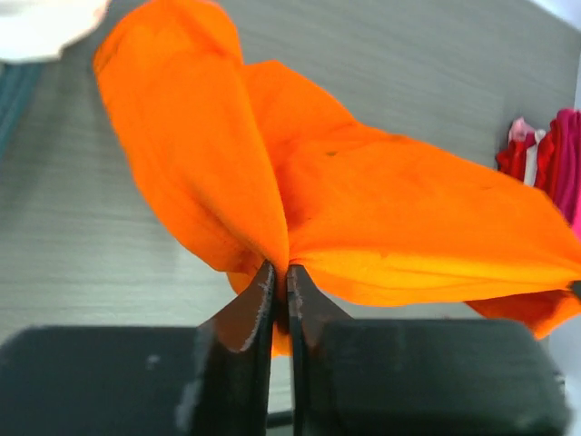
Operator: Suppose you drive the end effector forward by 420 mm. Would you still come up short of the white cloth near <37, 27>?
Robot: no
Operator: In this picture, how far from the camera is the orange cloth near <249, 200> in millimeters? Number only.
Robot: 174
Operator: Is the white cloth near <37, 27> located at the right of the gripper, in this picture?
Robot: no
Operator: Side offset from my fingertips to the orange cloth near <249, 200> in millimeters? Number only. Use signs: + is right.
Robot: -17
